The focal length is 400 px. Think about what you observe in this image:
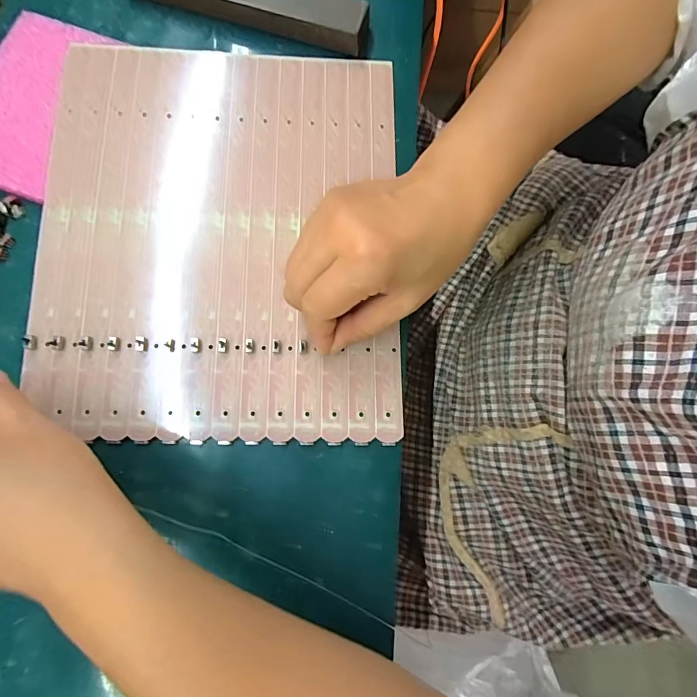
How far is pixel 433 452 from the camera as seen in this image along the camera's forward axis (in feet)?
1.21

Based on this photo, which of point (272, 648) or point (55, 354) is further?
point (55, 354)

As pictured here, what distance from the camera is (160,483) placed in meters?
0.24

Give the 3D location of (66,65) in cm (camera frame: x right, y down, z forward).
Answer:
(-20.7, -20.7, 27.9)

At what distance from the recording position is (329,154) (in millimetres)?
289

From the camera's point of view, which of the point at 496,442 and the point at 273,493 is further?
the point at 496,442

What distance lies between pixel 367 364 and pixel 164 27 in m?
0.31

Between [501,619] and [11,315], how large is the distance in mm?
424

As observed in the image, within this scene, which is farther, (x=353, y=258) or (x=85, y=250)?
(x=85, y=250)

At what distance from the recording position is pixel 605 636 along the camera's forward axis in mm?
335

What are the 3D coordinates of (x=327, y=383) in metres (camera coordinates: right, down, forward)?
(-0.014, 0.023, 0.260)

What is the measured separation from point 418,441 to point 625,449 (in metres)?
0.19

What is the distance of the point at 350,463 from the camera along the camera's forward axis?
0.25m

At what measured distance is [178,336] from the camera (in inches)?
10.01

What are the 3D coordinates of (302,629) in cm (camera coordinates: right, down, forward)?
(-2.3, 13.8, 19.7)

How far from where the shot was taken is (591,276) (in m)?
0.23

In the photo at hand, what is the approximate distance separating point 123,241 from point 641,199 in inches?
12.34

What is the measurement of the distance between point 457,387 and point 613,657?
26.5cm

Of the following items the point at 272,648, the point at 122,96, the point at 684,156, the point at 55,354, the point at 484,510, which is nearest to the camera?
the point at 272,648

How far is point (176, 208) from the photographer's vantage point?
10.51 inches

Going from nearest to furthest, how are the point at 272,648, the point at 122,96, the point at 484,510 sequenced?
the point at 272,648 → the point at 122,96 → the point at 484,510

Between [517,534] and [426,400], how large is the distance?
13.1 cm

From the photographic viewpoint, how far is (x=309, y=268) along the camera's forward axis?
213 mm
